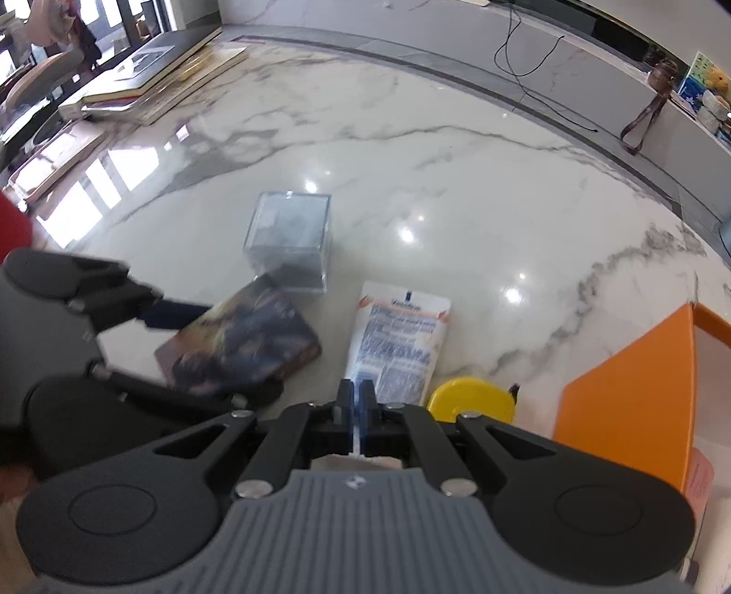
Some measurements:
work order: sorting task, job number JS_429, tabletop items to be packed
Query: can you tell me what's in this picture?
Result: black gripper parts are over a shiny tabletop with a pale cube, a white packet with printing, a dark rectangular item, a round yellow object and an open orange box.
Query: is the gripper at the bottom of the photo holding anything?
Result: it doesn't look like the gripper at the bottom is holding anything.
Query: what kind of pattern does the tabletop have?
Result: grey marble veining on white
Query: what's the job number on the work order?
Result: the job number is JS_429.
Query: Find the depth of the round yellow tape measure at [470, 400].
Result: 17.4 cm
